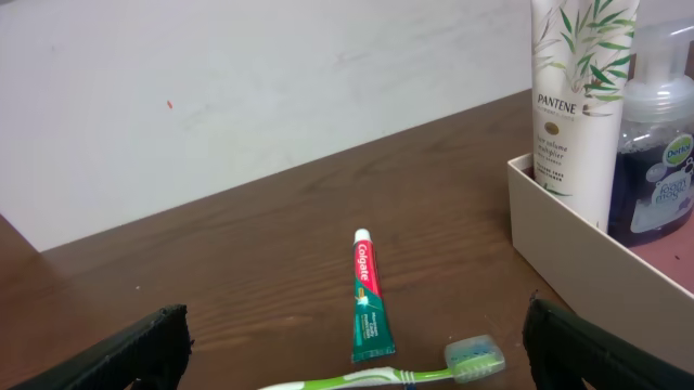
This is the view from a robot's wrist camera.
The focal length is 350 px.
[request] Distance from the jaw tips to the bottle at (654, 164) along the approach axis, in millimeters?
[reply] Around 159 mm.
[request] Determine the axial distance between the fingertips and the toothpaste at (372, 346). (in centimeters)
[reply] Around 12.4 cm.
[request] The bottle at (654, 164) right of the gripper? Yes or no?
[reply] Yes.
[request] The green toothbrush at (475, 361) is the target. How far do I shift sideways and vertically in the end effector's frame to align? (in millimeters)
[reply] 85 mm right; 132 mm down.
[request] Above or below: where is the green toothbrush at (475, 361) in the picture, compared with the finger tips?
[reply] Below.
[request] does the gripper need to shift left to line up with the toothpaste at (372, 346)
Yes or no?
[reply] No.
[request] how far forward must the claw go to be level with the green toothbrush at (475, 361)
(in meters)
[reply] Around 0.092 m.
